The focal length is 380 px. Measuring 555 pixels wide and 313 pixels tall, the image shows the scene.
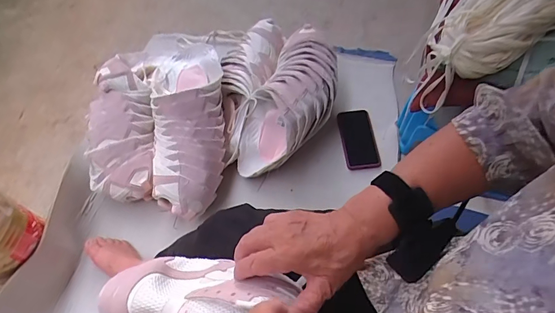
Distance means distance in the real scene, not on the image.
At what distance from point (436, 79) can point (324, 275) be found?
472mm

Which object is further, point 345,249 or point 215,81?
point 215,81

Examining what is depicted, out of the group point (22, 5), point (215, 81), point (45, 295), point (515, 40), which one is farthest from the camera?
point (22, 5)

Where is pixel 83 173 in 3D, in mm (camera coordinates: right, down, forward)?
(-454, 39, 894)

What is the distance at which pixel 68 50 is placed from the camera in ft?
3.905

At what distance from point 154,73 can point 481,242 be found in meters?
0.845

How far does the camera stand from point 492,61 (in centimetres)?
62.2

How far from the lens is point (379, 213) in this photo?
342mm

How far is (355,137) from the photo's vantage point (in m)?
1.068

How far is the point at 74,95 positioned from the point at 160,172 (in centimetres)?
42.6

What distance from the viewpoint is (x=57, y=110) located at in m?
1.050

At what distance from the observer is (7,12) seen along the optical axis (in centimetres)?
134.6

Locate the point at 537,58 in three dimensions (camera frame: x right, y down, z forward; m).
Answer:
(0.421, -0.158, 0.618)

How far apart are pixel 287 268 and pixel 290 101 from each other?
1.832 feet

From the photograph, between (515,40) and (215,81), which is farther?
(215,81)

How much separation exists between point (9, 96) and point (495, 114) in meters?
1.224

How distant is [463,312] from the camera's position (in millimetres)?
230

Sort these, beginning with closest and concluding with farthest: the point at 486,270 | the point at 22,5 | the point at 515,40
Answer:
the point at 486,270
the point at 515,40
the point at 22,5

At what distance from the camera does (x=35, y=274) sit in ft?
2.461

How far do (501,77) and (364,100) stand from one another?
1.835ft

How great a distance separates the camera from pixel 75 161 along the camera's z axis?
2.861ft

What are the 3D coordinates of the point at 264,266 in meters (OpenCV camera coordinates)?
(-0.012, 0.100, 0.347)

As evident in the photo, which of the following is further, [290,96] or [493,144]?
[290,96]
